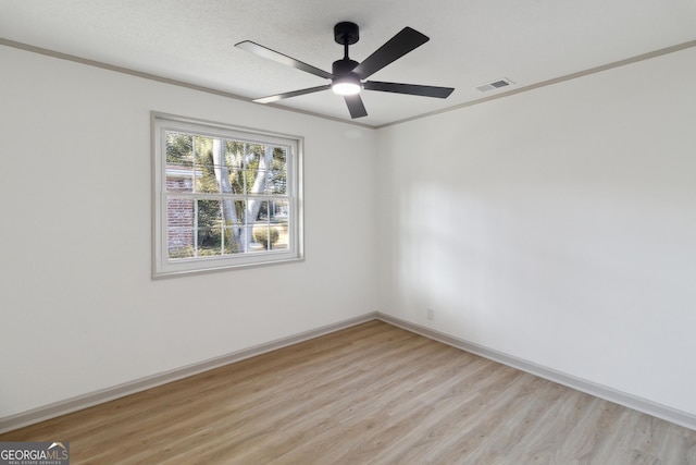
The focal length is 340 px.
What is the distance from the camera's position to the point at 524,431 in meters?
2.31

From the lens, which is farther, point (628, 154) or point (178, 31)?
point (628, 154)

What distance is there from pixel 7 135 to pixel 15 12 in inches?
30.6

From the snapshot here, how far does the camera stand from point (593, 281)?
109 inches

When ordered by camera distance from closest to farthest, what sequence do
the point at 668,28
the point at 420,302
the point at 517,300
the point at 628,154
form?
1. the point at 668,28
2. the point at 628,154
3. the point at 517,300
4. the point at 420,302

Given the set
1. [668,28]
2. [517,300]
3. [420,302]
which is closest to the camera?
[668,28]

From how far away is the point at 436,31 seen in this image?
2137 millimetres

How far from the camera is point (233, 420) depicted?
243 cm

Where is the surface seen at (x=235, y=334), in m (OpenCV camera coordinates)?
(-1.10, 1.00, 3.35)

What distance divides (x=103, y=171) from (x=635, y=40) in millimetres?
3866

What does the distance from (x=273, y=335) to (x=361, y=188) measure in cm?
208

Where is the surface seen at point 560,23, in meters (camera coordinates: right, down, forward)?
(1.28, -1.25, 2.06)

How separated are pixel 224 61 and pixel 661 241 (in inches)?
135

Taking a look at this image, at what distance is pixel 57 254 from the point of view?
245 cm

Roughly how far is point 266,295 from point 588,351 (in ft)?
9.60

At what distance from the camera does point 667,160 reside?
7.92 feet

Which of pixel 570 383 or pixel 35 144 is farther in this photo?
pixel 570 383

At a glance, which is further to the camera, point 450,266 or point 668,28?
point 450,266

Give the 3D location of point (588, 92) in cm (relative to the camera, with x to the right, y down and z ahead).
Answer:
(192, -112, 274)

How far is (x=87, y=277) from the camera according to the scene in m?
2.57

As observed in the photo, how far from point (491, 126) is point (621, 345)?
216cm

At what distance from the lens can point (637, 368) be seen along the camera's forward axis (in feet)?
8.39

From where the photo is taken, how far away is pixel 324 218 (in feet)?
13.4
